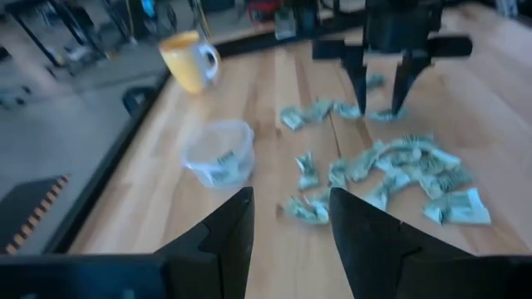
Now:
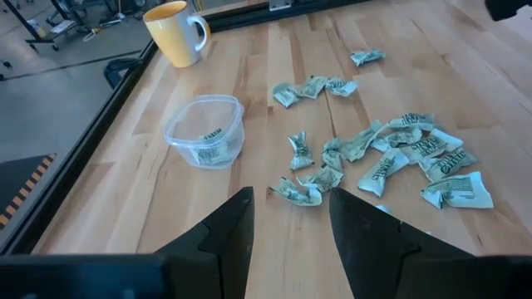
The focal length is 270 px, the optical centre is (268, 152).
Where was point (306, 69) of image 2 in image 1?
[311, 93]
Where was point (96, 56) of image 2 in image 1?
[110, 79]
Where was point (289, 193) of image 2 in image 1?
[298, 212]
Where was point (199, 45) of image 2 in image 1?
[211, 73]
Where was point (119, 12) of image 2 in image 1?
[131, 37]
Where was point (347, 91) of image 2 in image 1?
[350, 114]
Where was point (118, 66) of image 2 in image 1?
[135, 92]
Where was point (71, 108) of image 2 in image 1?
[85, 130]
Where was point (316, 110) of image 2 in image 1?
[321, 133]
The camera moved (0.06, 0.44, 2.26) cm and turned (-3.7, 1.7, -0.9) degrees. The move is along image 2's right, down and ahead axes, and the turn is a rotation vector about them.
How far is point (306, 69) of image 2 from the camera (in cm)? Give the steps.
Same point in image 1: (311, 93)
Lens distortion: small
Corrected for the turn = (311, 93) rotated by (3.7, -1.7, 0.9) degrees = (305, 75)
Shift in y = 75 - 69 = 6 px, too small to triangulate
Depth ≈ 44.7 cm
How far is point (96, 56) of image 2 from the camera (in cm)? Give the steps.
Same point in image 1: (110, 79)
Lens distortion: small
Corrected for the turn = (110, 79) rotated by (3.7, -1.7, 0.9) degrees = (97, 56)
Shift in x = 97 - 96 = 1 px, too small to triangulate
Depth ≈ 317.3 cm
